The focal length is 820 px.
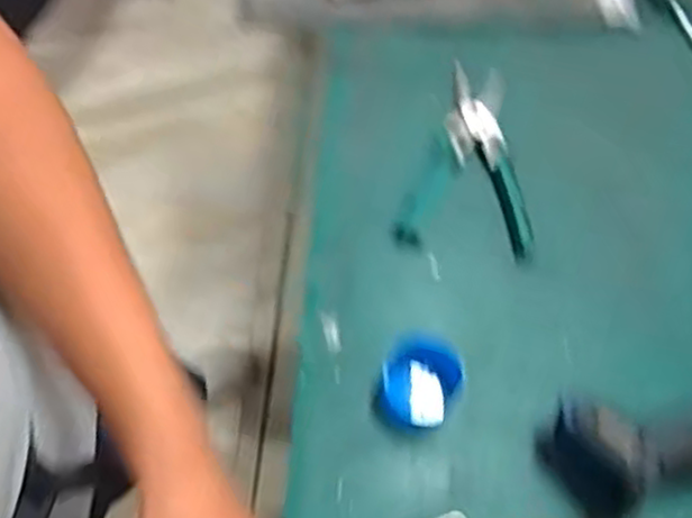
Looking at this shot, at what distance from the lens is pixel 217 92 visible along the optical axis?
5.868 feet

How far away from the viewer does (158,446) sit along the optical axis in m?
0.379

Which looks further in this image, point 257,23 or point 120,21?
point 120,21

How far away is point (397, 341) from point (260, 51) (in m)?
1.266

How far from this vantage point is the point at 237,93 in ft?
5.874

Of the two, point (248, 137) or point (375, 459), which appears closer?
point (375, 459)

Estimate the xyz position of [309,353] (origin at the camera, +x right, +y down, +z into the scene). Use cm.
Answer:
(-3.2, 8.3, 72.2)

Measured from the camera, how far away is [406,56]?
0.856 m

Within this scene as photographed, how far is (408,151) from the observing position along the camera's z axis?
2.623 feet

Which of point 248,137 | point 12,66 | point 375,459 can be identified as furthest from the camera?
point 248,137

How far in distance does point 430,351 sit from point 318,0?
421 mm

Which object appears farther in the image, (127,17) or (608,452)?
(127,17)

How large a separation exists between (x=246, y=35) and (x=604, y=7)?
107.8cm

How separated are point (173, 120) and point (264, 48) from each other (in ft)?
0.863

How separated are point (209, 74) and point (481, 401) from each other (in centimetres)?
128.1

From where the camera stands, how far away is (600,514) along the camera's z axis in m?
0.649

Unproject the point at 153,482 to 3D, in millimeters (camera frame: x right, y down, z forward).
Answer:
(-89, 103, 376)

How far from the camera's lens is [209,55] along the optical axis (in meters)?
1.819

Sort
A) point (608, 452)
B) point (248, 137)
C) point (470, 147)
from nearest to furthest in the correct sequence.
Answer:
point (608, 452)
point (470, 147)
point (248, 137)

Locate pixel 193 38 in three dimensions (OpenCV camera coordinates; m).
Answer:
(-0.343, -0.496, 1.836)

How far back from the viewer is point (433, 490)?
681 mm

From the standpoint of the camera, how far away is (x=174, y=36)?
1830 millimetres

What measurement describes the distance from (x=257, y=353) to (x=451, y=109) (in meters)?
0.790
